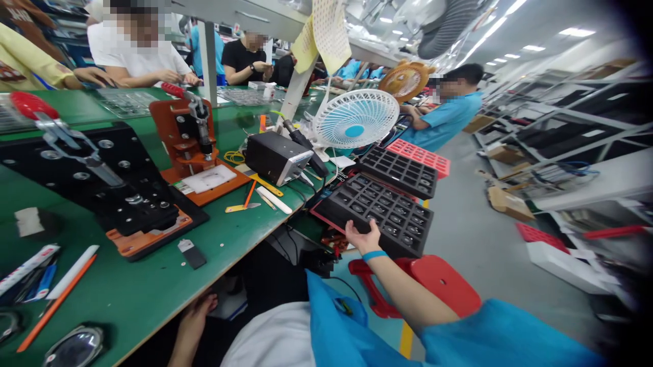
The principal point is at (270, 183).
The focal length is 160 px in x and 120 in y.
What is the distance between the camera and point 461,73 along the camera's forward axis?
3.636 feet

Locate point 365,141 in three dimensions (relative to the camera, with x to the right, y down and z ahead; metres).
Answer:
(0.301, -0.177, 0.506)

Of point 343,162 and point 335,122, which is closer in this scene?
point 335,122

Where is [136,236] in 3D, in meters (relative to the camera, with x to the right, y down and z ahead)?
(-0.237, 0.125, 0.281)

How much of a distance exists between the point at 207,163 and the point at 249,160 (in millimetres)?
153

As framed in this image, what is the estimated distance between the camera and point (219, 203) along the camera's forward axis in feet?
1.262

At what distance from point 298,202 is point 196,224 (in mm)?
257

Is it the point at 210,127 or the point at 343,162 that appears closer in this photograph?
the point at 210,127

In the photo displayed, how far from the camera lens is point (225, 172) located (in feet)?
1.427

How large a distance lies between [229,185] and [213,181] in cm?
4.2

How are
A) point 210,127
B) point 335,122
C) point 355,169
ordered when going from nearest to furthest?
point 210,127
point 335,122
point 355,169

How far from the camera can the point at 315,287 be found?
0.415m

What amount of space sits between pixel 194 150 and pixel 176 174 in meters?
0.108

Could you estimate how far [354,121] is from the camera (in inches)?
16.59

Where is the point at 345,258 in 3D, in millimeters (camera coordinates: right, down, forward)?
(519, 696, 1104)

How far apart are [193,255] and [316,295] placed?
0.317 m

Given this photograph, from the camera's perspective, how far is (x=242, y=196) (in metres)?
0.416

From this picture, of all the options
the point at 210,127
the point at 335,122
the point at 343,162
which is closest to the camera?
the point at 210,127

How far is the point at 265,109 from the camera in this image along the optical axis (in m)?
1.110

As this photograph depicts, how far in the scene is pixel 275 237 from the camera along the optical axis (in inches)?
43.57

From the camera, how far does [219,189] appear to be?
0.401 metres

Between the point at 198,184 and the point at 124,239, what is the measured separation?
189 mm
